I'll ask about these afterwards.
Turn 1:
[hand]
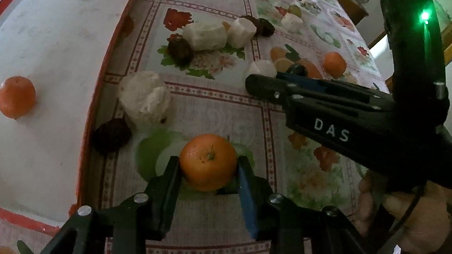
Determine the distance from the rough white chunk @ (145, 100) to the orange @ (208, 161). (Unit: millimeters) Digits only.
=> 51
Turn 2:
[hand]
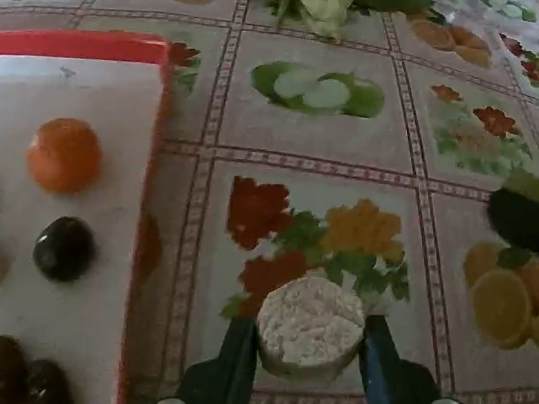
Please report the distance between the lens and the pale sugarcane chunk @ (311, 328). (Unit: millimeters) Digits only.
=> 107
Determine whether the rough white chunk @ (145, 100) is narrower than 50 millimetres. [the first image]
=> yes
